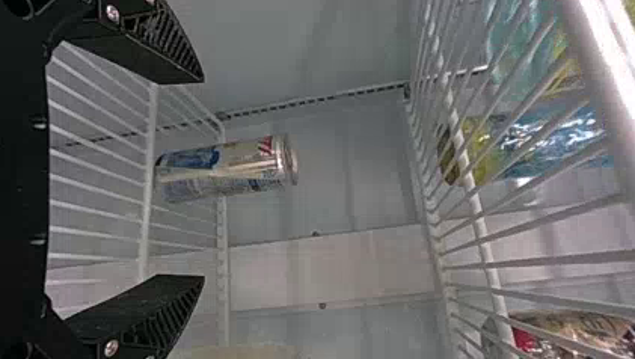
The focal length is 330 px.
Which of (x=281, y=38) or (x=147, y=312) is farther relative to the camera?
(x=281, y=38)

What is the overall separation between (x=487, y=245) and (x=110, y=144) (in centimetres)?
55.2

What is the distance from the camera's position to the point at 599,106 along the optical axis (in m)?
0.092

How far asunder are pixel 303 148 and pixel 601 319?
0.371 m

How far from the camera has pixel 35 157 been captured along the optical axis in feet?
0.260

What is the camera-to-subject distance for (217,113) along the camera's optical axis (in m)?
0.480

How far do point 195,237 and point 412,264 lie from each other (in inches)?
11.66

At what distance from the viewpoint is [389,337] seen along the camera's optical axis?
1.318 ft

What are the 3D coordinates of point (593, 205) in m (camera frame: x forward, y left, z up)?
(0.105, -0.090, -0.009)

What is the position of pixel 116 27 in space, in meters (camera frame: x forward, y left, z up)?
(0.115, 0.071, 0.053)

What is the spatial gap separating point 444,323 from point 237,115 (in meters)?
0.394

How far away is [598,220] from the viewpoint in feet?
1.243

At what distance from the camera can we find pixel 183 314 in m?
0.146

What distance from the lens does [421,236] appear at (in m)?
0.414

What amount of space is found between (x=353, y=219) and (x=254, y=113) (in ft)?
0.693

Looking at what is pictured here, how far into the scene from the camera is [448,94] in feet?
0.859

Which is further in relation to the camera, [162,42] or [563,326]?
[563,326]

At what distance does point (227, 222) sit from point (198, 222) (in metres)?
0.040

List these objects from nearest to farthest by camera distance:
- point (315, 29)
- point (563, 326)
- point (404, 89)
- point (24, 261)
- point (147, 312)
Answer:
point (24, 261) → point (147, 312) → point (563, 326) → point (315, 29) → point (404, 89)

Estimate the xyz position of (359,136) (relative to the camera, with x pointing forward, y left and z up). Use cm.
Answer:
(47.9, -6.2, 6.3)

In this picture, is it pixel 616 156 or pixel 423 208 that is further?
pixel 423 208

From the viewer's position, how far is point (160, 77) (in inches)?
6.43

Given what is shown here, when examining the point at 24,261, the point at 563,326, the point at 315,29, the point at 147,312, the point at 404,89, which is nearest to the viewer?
the point at 24,261
